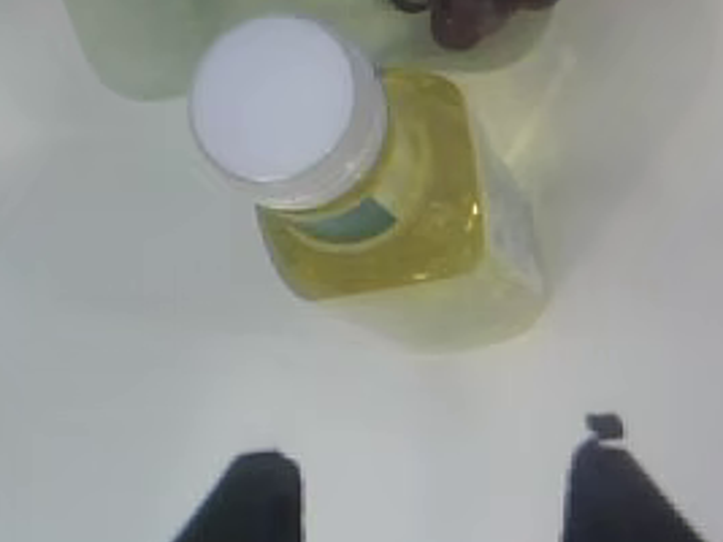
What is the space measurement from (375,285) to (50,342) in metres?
0.210

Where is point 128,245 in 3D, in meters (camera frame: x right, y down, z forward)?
(-0.089, -0.010, 0.514)

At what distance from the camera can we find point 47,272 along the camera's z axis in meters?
0.521

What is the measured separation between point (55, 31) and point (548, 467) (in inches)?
10.41

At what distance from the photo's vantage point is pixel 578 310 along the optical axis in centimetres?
46.0

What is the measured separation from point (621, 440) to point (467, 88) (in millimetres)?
139

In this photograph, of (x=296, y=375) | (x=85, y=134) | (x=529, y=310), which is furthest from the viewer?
(x=85, y=134)

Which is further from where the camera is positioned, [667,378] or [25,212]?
[25,212]

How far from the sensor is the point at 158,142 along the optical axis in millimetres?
519

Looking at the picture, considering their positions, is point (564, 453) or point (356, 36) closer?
point (564, 453)

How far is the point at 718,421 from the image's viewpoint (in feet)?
1.442

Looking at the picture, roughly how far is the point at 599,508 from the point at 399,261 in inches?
9.29

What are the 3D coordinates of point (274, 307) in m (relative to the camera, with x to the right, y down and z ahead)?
(-0.032, 0.013, 0.492)

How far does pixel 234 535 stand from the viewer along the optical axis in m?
0.100

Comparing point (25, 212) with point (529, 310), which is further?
point (25, 212)

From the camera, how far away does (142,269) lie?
1.674 ft

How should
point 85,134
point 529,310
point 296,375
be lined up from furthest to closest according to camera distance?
point 85,134 → point 296,375 → point 529,310

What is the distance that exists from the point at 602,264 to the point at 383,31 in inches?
4.63

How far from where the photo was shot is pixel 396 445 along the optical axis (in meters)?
0.469

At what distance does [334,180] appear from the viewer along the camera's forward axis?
290 millimetres

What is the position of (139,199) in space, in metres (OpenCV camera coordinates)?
(-0.086, -0.028, 0.516)

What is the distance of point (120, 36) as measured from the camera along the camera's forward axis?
18.82 inches

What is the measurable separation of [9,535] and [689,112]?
29.1 cm
